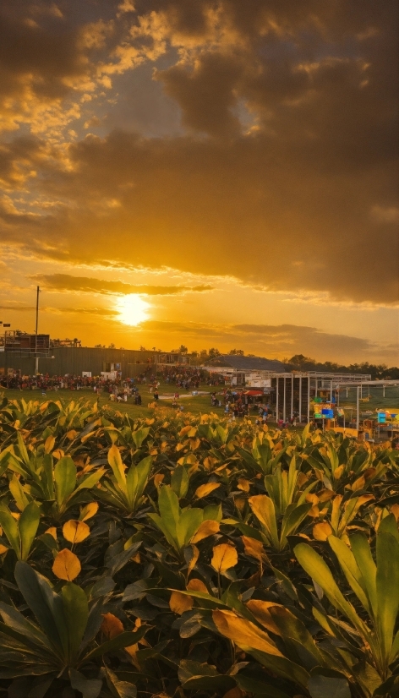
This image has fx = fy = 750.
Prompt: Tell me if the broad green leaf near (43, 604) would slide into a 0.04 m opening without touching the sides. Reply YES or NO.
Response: NO

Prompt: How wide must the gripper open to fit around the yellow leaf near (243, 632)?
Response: Around 0.05 m across.

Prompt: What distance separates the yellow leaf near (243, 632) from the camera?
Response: About 1.40 m from the camera.

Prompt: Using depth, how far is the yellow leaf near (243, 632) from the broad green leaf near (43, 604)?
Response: Straight line: 0.38 m.

